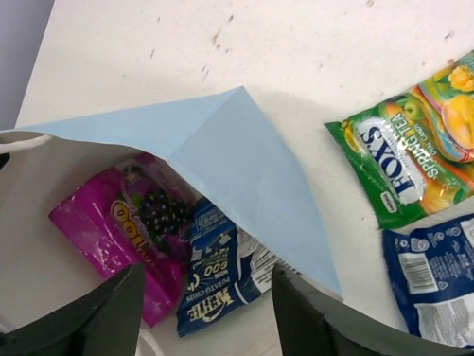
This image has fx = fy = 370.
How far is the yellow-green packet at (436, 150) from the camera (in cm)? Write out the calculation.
Actual size ≈ 12.1 cm
Opposite edges: (406, 90), (461, 200)
Size in pixels = √((461 − 406)² + (200 − 90)²) = 123 px
Distance from the camera = focal length × actual size ÷ size in pixels = 370 × 12.1 ÷ 123 = 36.4 cm
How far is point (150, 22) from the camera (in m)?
0.515
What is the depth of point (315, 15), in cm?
43.1
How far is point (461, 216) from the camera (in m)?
0.348
